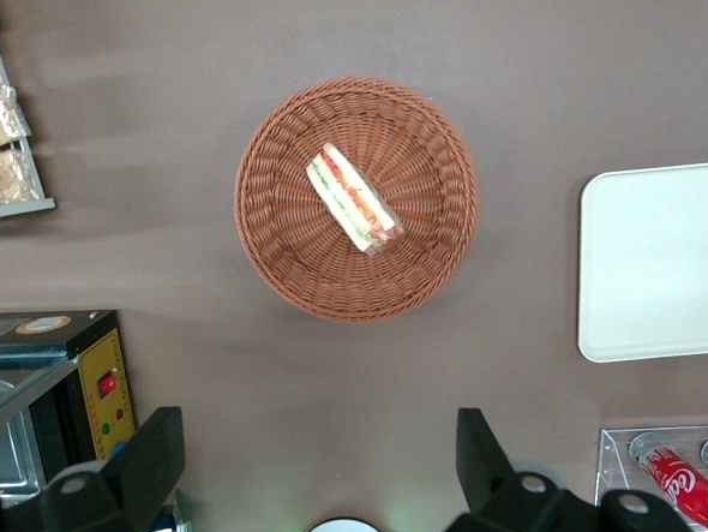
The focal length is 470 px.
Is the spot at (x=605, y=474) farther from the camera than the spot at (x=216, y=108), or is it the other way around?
spot at (x=605, y=474)

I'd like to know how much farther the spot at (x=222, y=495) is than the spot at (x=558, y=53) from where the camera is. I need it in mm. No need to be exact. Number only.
165

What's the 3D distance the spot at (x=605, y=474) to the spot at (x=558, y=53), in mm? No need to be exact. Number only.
609

